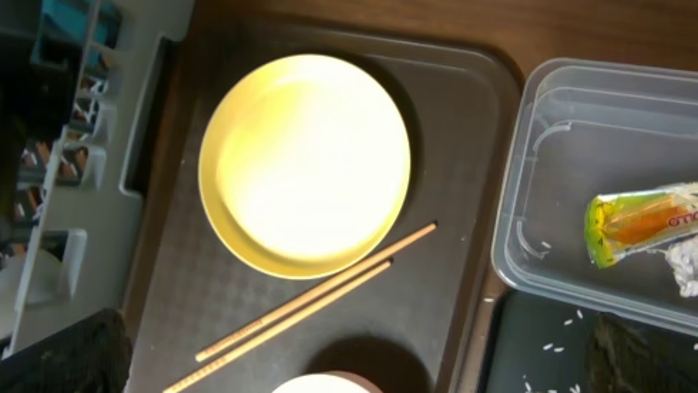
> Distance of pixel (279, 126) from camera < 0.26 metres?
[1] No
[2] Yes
[1] No
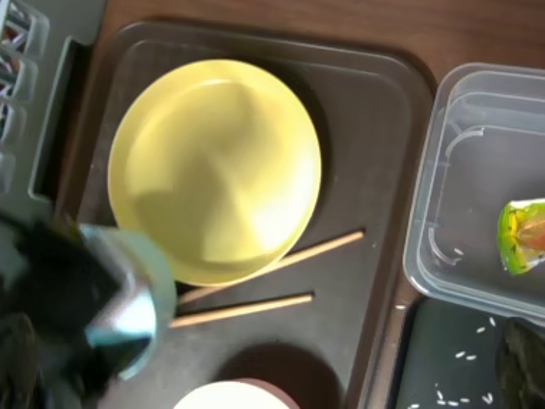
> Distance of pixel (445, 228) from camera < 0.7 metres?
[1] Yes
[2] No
[1] Yes
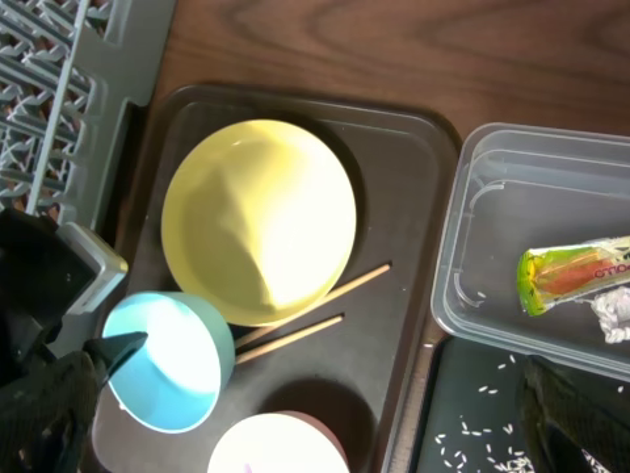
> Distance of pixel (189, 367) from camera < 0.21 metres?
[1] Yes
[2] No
[2] No
